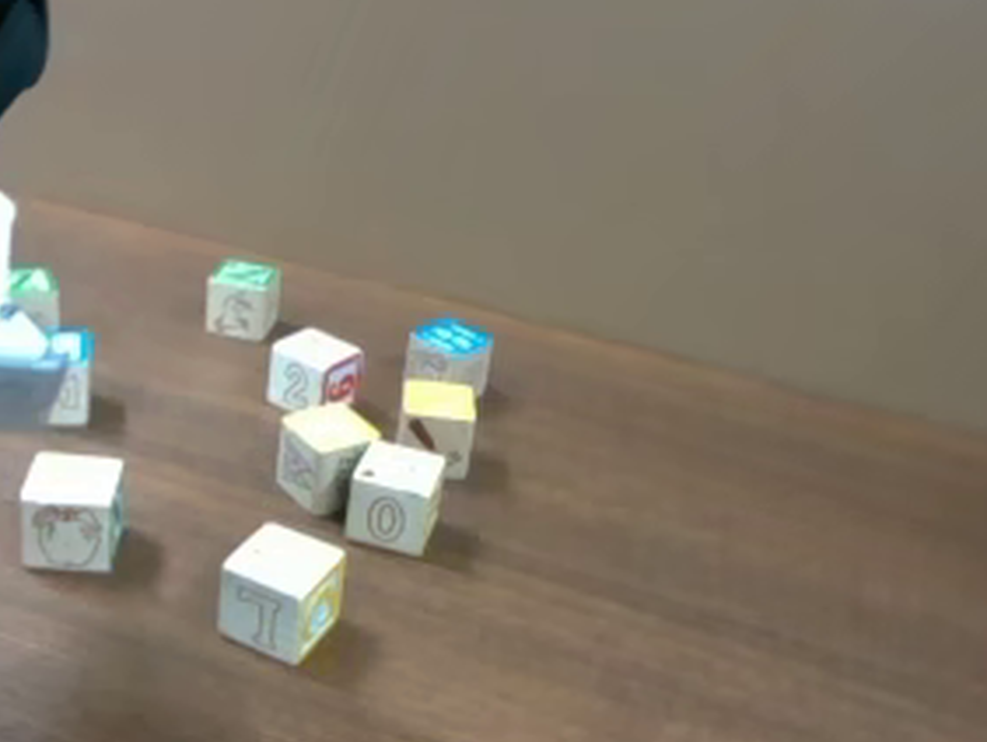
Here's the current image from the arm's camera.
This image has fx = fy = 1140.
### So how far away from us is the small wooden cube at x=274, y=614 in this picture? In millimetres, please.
359 millimetres, roughly.

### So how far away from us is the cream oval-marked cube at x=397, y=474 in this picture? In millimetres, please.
423 millimetres, roughly.

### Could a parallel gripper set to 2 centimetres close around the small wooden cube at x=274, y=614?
no

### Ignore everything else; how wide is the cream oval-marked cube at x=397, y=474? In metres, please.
0.034 metres or so.

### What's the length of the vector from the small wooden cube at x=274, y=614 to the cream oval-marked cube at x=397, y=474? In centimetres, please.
The distance is about 8.2 centimetres.

